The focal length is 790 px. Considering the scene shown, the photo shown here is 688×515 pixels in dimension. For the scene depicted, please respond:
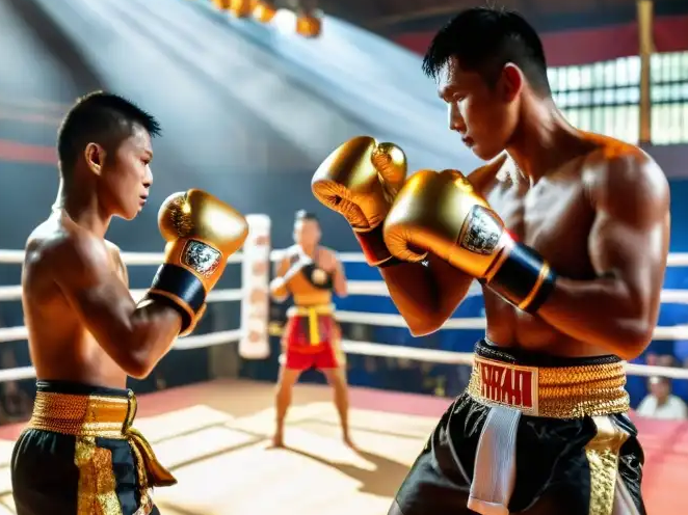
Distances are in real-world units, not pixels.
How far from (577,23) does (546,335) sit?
22.8ft

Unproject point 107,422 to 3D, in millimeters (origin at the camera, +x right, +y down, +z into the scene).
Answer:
(-470, 328, 1625)

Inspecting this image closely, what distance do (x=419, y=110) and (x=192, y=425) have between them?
16.5ft

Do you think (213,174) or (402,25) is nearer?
(402,25)

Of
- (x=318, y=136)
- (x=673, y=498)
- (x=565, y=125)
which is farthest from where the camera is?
(x=318, y=136)

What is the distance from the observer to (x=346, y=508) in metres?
3.31

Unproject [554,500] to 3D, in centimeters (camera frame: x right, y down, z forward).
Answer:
(36, 41, 133)

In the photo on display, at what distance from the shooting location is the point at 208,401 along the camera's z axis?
578cm

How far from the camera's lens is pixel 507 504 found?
4.47 ft

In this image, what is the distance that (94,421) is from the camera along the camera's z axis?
5.27ft

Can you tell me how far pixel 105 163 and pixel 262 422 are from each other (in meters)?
3.63

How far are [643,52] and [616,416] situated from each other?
6285 millimetres

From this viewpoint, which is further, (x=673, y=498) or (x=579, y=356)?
(x=673, y=498)

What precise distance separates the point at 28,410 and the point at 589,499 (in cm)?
580

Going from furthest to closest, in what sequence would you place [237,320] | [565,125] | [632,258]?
[237,320]
[565,125]
[632,258]

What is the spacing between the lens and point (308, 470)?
3885 mm

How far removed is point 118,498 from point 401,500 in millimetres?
545

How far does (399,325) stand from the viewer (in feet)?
23.0

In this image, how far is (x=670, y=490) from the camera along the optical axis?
138 inches

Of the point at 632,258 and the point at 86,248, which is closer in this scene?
the point at 632,258

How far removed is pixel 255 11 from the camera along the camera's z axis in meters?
6.95

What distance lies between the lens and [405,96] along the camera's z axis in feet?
28.9

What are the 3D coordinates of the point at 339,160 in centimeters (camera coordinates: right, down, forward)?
(-1, -21, 170)
